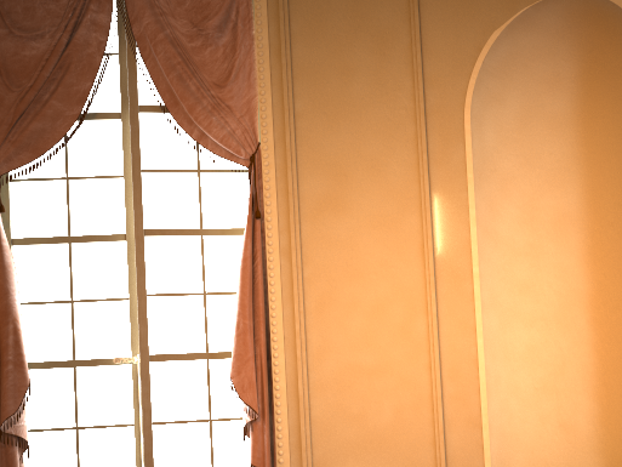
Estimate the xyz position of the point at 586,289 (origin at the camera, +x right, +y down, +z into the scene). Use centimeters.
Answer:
(131, 26, 503)

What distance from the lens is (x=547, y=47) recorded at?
5.12 m

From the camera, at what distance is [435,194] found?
5.03 m

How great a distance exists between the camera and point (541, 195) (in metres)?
5.15

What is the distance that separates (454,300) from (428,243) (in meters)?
0.29

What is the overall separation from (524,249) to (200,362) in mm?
1688

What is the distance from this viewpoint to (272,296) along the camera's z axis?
17.1ft

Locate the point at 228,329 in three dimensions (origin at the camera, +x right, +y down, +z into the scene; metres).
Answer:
(-0.41, 0.48, 5.43)

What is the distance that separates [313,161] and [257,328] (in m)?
0.84

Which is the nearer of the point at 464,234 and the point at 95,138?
the point at 464,234

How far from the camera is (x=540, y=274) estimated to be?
16.6 feet

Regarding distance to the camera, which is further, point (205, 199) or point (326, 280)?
point (205, 199)

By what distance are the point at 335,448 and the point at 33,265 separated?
178 centimetres

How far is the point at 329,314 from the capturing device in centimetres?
514

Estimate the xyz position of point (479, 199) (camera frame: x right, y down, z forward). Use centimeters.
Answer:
(78, -16, 497)

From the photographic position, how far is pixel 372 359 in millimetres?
5035

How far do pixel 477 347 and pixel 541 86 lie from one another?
4.33 ft

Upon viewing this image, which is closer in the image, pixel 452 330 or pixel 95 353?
pixel 452 330

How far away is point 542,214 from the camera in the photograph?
16.8 feet

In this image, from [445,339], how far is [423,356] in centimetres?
13

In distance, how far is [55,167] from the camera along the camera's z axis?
222 inches
